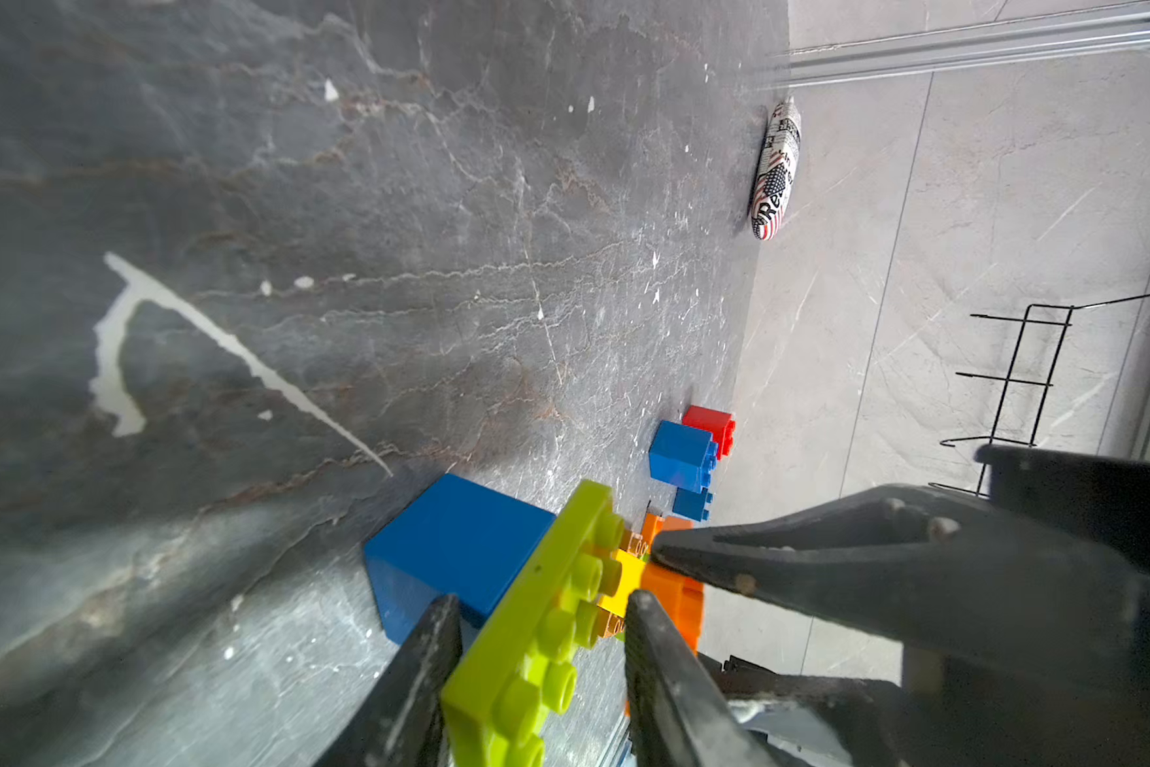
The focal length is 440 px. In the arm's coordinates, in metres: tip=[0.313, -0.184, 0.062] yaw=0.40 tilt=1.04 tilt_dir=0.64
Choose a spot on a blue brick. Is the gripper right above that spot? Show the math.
Blue brick: at (459, 543)
Where the gripper would land: (541, 623)
Offset right in the image ~ 0.003 m
Offset up in the image ~ 0.007 m
Image right, in the arm's axes = (cos(yaw), sin(yaw)) = (cos(0.40), sin(0.40)) = (0.921, 0.389)
Image up, in the arm's axes = (-sin(yaw), cos(yaw)) = (-0.389, 0.921)
Move = offset right * image right + offset up * image up = 0.003 * (0.921, 0.389) + 0.007 * (-0.389, 0.921) = (0.000, 0.008) m
Target = tip + move = (0.313, -0.184) + (0.000, 0.008) = (0.313, -0.176) m
Distance to move = sqrt(0.000**2 + 0.008**2) = 0.008 m
Lined up (within 0.02 m)? 0.008 < 0.02, so yes
